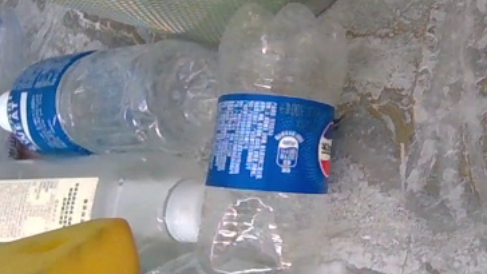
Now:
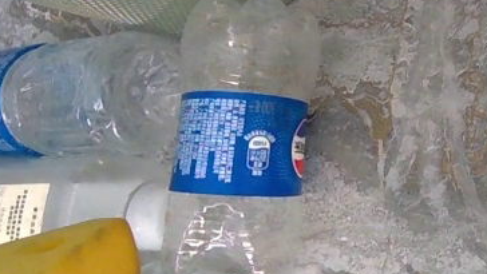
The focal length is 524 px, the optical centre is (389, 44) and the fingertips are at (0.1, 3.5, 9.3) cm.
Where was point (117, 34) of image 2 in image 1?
[160, 42]
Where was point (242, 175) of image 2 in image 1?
[272, 172]
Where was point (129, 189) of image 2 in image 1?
[168, 185]
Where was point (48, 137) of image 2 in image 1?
[98, 135]
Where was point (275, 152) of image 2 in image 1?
[303, 152]
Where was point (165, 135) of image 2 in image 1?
[202, 137]
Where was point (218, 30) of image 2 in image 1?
[253, 37]
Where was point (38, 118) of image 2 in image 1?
[89, 118]
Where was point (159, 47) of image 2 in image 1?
[199, 54]
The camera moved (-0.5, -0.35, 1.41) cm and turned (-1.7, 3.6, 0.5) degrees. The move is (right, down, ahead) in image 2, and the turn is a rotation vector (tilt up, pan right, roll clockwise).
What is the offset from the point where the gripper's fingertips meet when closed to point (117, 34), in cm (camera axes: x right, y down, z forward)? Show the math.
Same point in image 1: (160, 42)
Lens distortion: small
Without the rotation = (160, 42) rotated by (1.7, -3.6, -0.5) degrees = (119, 28)
Disparity in y = 28 − 34 = -6 px, too small to triangulate
Estimated depth ≈ 26.3 cm
Right of the camera = (x − centre x) × depth ÷ focal length = (117 − 389) × 26.3 ÷ 524 = -13.7 cm
Down from the camera = (y − centre y) × depth ÷ focal length = (34 − 44) × 26.3 ÷ 524 = -0.5 cm
From the fingertips = (right, down, depth) − fingertips = (-13.7, -0.5, 26.3) − (0.1, 3.5, 9.3) = (-13.8, -4.0, 17.0) cm
Between the fingers? no
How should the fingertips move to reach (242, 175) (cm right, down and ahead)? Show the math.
Same point in image 1: (272, 172)
Lens distortion: small
Without the rotation = (272, 172) rotated by (1.7, -3.6, -0.5) degrees = (239, 159)
Disparity in y = 159 − 175 = -16 px
Pixels from centre = 159 − 44 = 115 px
Depth = (focal length × move down − pixels from centre × move ahead) ÷ disparity = (524 × (-0.35) − 115 × 1.41) ÷ (-16) = (-183.4 − 162.15) ÷ (-16) = -345.55 ÷ (-16) = 21.6 cm
Right of the camera = (x − centre x) × depth ÷ focal length = (242 − 389) × 21.6 ÷ 524 = -6.1 cm
Down from the camera = (y − centre y) × depth ÷ focal length = (175 − 44) × 21.6 ÷ 524 = 5.4 cm
From the fingertips = (right, down, depth) − fingertips = (-6.1, 5.4, 21.6) − (0.1, 3.5, 9.3) = (-6.2, 1.9, 12.3) cm
Between the fingers? no
